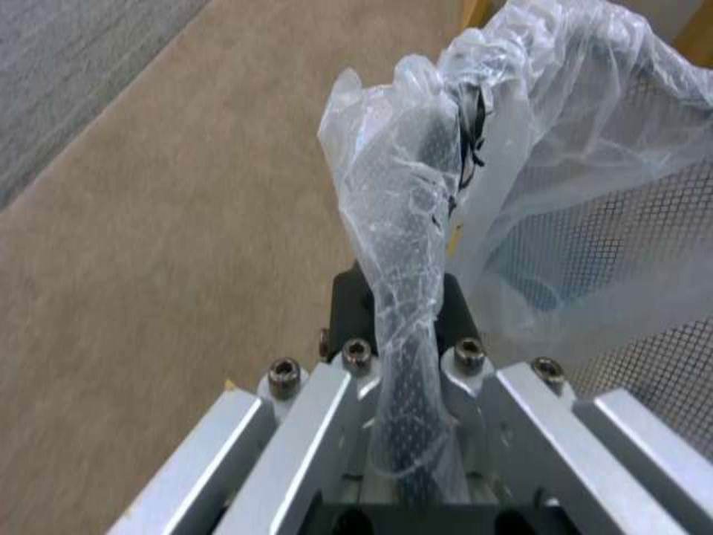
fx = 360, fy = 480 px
(1) Guess how far the spot at (345, 395) is from the lens. [m] A rough figure will do.
Solution: Around 0.09 m.
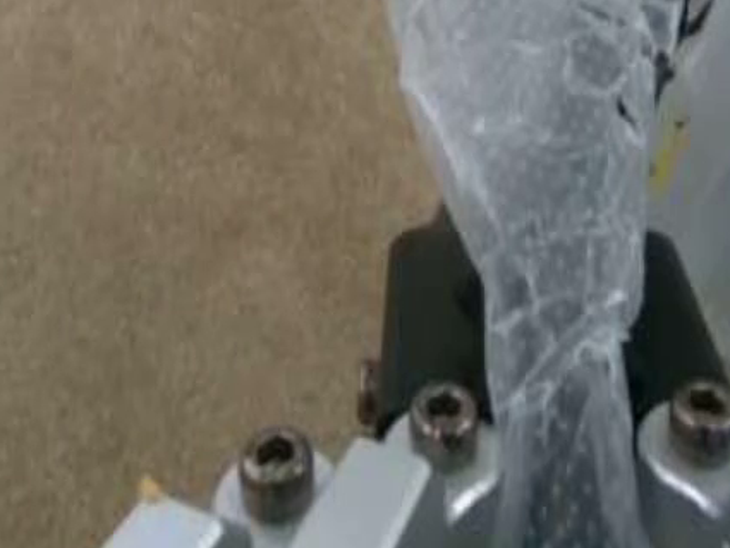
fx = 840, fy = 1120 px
(2) Guess how far the spot at (95, 201) is from the lens. [m] A rough figure will do.
Solution: Around 0.46 m.
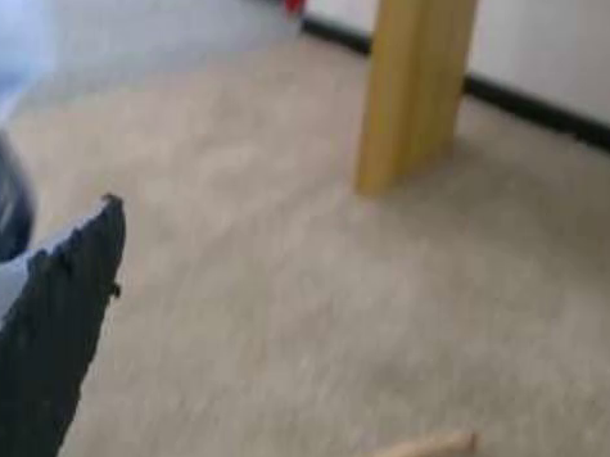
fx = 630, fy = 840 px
(3) Guess how far the spot at (378, 113) is from the lens. [m] A rough figure will do.
Solution: Around 0.98 m.
